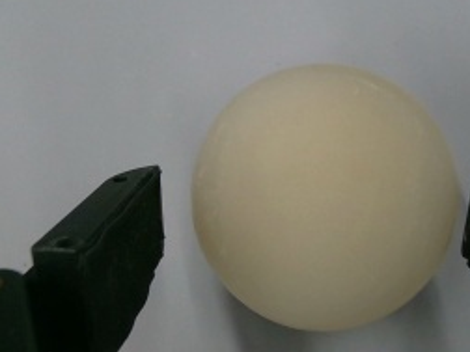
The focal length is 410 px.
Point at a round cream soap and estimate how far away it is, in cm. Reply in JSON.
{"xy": [325, 183], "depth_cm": 10.0}
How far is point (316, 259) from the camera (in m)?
0.096
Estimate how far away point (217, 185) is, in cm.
10.5
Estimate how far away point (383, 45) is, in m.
0.140
